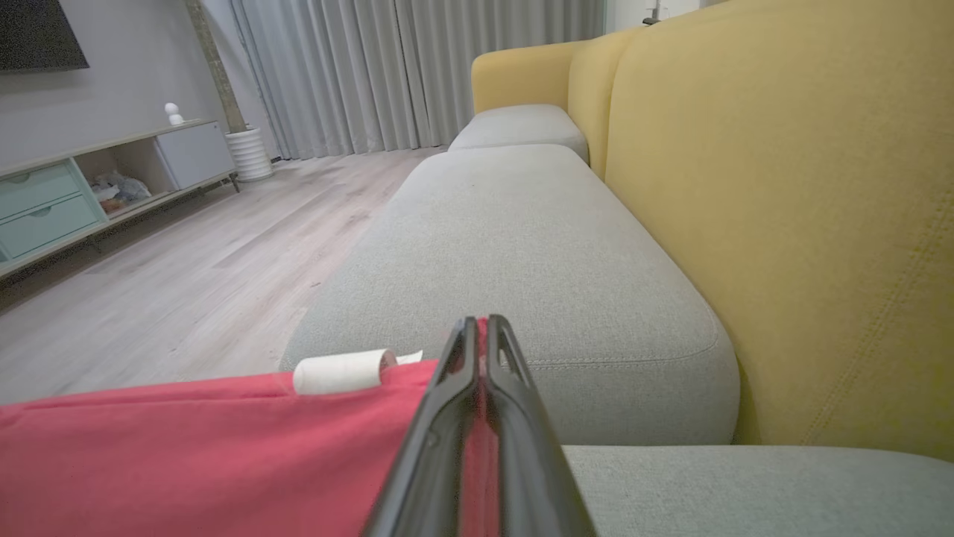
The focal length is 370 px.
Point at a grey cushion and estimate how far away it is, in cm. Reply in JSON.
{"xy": [504, 236], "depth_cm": 59.1}
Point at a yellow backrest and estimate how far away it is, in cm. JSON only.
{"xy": [779, 159], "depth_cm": 36.4}
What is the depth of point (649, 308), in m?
0.428
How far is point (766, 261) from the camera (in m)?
0.387
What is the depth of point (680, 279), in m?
0.484
